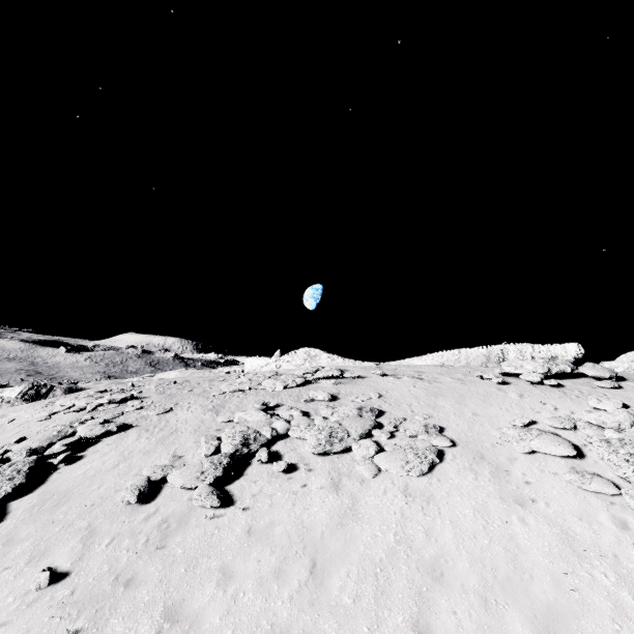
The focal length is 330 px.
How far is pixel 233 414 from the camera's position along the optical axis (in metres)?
14.9

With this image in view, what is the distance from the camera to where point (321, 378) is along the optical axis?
20821 millimetres

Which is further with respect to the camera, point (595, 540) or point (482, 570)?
point (595, 540)

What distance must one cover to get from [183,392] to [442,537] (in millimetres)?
18048

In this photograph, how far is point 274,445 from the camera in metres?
12.3

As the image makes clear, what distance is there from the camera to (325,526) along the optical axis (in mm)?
8423

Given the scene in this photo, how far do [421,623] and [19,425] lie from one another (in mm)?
23057

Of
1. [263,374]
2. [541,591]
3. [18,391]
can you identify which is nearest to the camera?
[541,591]

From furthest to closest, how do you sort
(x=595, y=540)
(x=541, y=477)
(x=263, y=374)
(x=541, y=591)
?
(x=263, y=374) → (x=541, y=477) → (x=595, y=540) → (x=541, y=591)

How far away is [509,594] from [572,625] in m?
0.97

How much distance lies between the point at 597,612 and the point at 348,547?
4664mm

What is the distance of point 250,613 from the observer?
21.3ft

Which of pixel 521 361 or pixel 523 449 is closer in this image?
pixel 523 449

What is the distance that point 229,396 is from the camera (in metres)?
18.7

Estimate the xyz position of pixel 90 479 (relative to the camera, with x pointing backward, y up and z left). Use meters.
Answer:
(-11.12, -5.55, 7.64)

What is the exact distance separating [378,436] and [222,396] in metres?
10.2

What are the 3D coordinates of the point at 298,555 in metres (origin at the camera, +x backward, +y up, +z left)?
(-7.67, -5.55, 0.42)

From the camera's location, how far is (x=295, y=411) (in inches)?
566

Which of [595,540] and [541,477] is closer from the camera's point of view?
[595,540]

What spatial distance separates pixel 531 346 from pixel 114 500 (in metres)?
26.6

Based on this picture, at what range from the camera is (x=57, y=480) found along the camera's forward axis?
1125 centimetres

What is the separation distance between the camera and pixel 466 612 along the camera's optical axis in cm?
630

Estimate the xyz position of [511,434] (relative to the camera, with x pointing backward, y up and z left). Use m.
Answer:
(-11.20, -4.01, -6.48)
